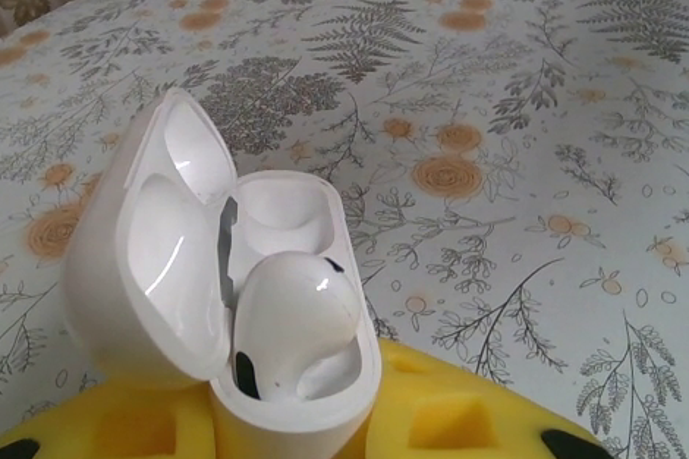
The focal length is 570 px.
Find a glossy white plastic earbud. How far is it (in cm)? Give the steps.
Location: (296, 318)
Edge pixels: (235, 327), (358, 327)
Size in the image = 358 − 235 = 123 px
Physical size ≈ 1.5 cm
Depth = focal length × physical size ÷ size in the image = 570 × 1.5 ÷ 123 = 7.0 cm
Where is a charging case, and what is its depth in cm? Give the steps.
Location: (173, 230)
Edge pixels: (108, 169), (363, 426)
Size in the image = √((363 − 108)² + (426 − 169)²) = 362 px
Physical size ≈ 4.3 cm
Depth = focal length × physical size ÷ size in the image = 570 × 4.3 ÷ 362 = 6.8 cm
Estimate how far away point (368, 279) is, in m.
0.275
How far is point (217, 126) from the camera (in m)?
0.393
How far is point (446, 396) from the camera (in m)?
0.068
